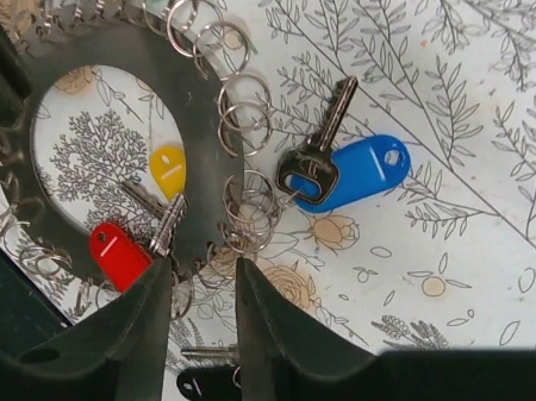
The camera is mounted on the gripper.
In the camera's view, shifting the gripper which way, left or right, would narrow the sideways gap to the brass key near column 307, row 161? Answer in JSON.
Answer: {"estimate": "right"}
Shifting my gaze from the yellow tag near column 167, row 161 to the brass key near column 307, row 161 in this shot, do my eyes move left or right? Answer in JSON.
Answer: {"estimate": "right"}
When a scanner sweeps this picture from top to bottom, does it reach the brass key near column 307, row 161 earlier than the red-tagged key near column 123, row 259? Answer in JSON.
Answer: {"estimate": "yes"}
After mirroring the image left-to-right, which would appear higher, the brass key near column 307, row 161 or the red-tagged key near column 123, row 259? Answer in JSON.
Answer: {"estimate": "the brass key"}
